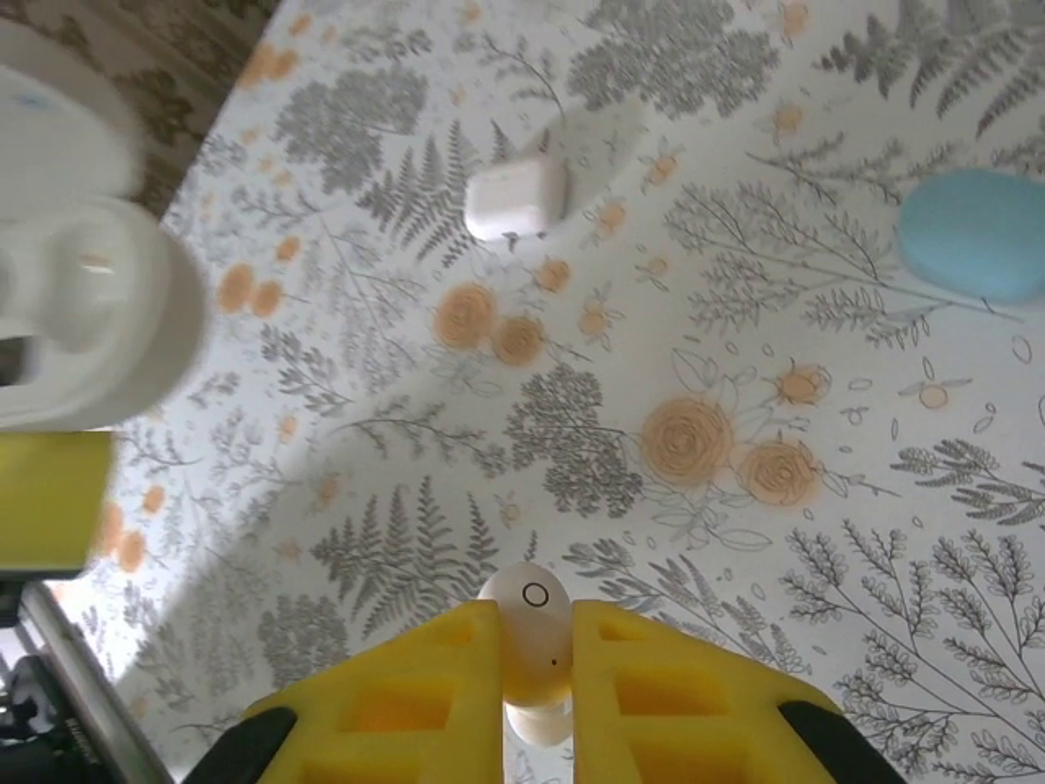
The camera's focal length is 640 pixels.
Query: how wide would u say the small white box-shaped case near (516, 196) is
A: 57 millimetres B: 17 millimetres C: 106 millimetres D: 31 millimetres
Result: A: 57 millimetres
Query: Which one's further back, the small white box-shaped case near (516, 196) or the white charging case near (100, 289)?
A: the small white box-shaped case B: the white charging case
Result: A: the small white box-shaped case
